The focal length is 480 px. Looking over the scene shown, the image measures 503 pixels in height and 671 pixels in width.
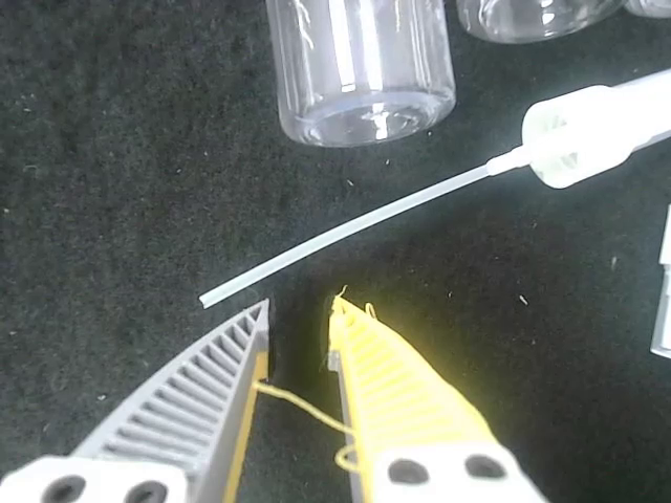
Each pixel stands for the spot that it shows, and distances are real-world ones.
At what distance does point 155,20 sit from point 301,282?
86mm

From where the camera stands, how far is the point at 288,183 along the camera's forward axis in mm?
134

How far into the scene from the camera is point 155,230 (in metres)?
0.134

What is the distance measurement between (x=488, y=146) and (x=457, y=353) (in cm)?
5.9

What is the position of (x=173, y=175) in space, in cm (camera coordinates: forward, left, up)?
(13.5, 4.2, 2.0)

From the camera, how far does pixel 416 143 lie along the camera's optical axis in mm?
134

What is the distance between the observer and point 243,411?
0.326 feet

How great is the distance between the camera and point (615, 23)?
13.6cm

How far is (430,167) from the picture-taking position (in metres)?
0.134

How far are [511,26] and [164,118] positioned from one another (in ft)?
0.331

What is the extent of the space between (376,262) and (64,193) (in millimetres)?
90

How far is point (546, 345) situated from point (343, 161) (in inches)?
2.98

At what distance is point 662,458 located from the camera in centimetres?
13.1

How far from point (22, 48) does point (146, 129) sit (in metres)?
0.043

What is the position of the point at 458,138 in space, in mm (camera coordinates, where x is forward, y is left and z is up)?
(135, -38, 30)

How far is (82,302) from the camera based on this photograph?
13.3 cm

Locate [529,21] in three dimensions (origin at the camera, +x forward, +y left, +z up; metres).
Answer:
(0.134, -0.058, 0.063)

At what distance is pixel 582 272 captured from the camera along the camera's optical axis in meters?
0.133
